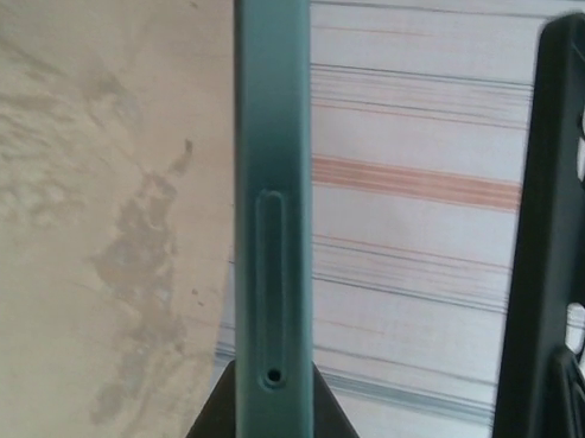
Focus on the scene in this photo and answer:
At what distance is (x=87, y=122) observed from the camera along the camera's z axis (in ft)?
0.646

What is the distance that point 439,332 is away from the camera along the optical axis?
0.496 metres

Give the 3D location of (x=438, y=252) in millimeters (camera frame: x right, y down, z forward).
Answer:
(154, 35, 501)

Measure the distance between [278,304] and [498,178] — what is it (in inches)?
19.24

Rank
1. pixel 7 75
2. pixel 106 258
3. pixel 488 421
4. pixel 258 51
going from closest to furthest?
pixel 258 51 < pixel 7 75 < pixel 106 258 < pixel 488 421

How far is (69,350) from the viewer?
0.691 ft

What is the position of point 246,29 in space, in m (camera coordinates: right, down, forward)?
(-0.006, -0.025, 0.061)

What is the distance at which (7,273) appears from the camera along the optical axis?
16.4 centimetres

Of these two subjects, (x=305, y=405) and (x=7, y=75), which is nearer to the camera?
(x=305, y=405)

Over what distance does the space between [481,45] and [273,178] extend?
52.1 centimetres

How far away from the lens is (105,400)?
0.827ft

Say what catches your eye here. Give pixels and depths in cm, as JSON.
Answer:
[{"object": "phone", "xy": [273, 235], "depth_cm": 6.2}]

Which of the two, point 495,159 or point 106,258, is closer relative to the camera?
point 106,258

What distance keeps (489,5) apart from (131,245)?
46.3cm

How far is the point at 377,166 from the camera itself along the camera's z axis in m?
0.514

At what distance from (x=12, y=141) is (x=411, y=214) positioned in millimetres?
418

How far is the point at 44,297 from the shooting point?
18.7 cm

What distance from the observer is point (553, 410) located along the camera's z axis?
168mm
